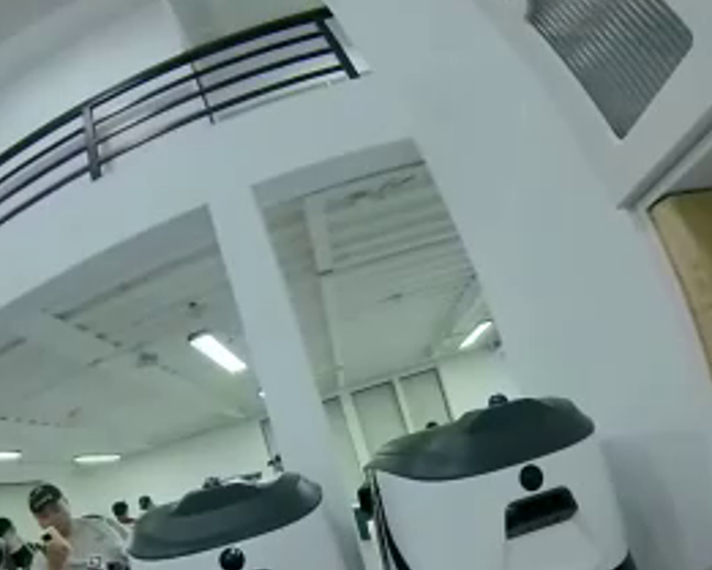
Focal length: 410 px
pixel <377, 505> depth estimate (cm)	99
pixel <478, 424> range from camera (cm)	84
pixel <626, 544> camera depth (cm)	76
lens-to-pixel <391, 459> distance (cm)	92
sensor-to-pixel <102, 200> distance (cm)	199
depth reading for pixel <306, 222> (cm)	268
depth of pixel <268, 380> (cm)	160
